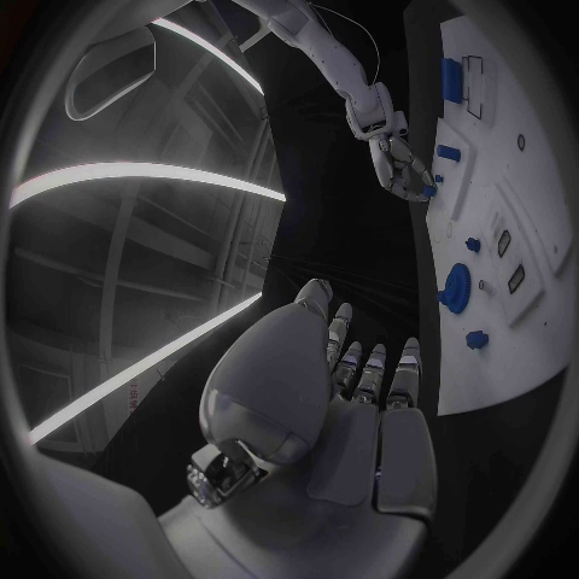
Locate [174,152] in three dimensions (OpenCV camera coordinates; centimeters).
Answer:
(-155.8, -145.1, 154.5)

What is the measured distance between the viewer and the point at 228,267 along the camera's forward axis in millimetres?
2072

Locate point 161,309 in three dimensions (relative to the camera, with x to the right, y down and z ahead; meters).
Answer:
(-1.819, 0.217, 1.841)

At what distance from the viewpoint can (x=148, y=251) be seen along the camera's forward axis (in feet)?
5.087

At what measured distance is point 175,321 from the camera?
200.9 centimetres

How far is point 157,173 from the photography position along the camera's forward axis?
0.940 metres

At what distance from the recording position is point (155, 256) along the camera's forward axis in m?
1.626

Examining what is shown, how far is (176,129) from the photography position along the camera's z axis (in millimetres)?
1477

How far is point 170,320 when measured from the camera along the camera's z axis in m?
1.955

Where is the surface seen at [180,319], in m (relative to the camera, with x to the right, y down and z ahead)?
(-1.634, 0.341, 2.055)

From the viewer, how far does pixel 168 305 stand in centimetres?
191.8

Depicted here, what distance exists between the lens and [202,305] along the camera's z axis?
2.273m
